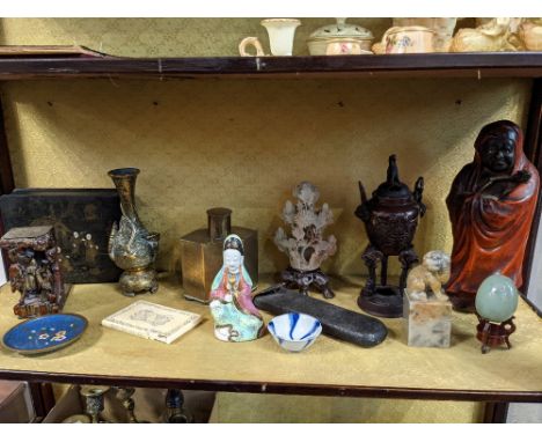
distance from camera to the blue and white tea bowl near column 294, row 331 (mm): 897
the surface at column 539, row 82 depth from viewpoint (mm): 969
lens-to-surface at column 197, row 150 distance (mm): 1042
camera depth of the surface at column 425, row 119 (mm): 1000
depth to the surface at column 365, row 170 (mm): 1031
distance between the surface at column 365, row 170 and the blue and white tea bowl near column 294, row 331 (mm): 269
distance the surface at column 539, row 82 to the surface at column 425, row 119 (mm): 155
